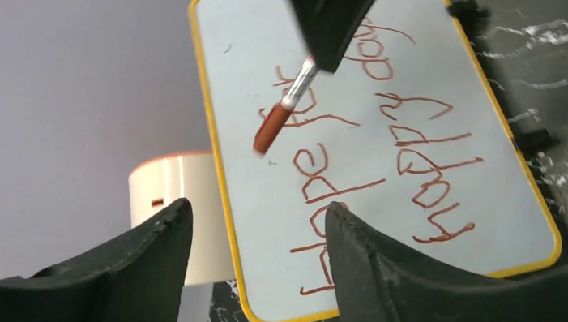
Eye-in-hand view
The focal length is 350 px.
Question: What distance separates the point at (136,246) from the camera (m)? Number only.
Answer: 0.086

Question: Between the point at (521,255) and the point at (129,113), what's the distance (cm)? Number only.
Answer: 62.9

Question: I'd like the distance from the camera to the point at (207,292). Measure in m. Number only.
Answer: 0.809

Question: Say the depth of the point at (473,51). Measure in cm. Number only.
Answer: 39.6

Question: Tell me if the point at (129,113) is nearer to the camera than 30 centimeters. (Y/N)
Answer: N

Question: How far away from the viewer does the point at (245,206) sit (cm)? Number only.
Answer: 30.4

